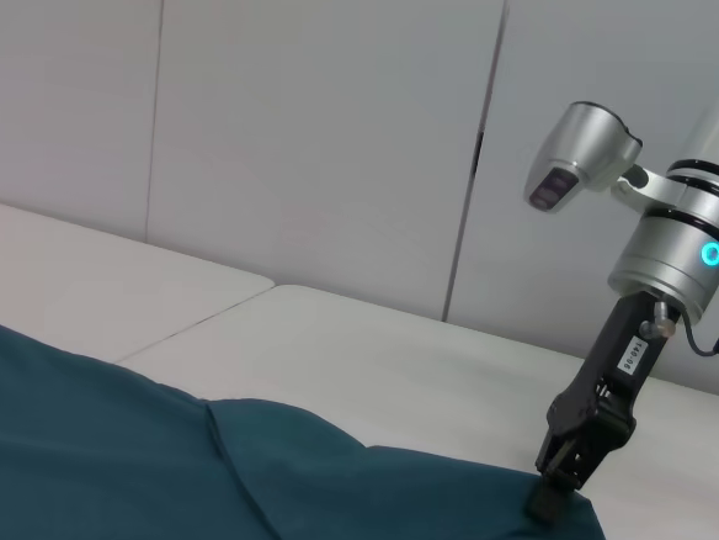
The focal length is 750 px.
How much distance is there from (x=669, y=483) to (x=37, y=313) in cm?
52.0

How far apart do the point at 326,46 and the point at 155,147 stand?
0.25 meters

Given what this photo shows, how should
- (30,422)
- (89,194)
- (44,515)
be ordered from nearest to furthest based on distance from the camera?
(44,515), (30,422), (89,194)

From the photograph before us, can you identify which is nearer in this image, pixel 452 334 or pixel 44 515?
pixel 44 515

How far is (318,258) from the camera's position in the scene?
2.770ft

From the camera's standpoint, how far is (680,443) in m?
0.60

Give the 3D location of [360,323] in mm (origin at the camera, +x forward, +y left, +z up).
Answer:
(754, -1, -54)

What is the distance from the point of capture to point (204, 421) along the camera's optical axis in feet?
1.63

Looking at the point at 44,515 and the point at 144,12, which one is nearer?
the point at 44,515

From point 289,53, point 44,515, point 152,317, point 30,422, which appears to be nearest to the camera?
point 44,515

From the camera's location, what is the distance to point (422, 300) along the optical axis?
0.81 meters

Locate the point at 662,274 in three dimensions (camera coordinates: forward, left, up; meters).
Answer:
(0.465, -0.186, -0.003)

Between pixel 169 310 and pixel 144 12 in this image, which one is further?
pixel 144 12

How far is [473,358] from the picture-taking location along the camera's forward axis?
2.326 feet

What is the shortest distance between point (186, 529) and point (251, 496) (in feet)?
0.14

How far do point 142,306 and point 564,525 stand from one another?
0.43m

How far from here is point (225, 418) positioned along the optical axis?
493mm

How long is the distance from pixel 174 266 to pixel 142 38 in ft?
0.87

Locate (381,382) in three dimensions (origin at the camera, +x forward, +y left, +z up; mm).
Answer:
(620, -18, -93)

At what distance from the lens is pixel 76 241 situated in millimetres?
879

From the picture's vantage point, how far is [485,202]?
0.76 metres

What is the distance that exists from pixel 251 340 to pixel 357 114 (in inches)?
10.85

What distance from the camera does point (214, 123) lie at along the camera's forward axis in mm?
852
